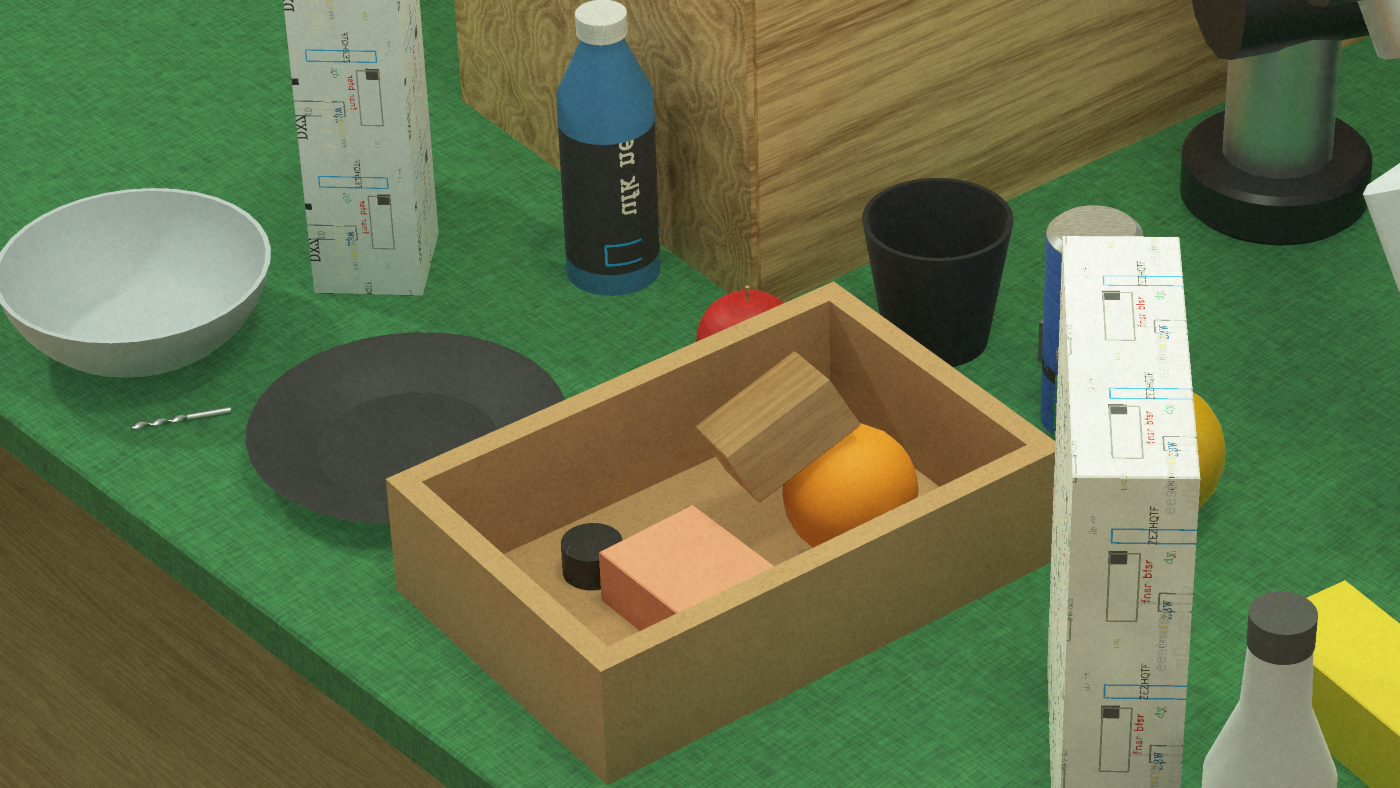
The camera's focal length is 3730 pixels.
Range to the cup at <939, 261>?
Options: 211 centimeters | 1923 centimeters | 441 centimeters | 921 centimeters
211 centimeters
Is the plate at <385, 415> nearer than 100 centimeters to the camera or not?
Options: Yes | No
No
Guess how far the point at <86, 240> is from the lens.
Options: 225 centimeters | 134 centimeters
225 centimeters
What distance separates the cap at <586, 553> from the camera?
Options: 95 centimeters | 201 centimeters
201 centimeters
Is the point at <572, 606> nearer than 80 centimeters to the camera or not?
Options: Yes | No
No
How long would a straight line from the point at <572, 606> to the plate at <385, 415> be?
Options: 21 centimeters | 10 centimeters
21 centimeters
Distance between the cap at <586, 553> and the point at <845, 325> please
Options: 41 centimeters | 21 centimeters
21 centimeters
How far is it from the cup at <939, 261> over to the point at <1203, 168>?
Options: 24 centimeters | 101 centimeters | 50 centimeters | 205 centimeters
24 centimeters
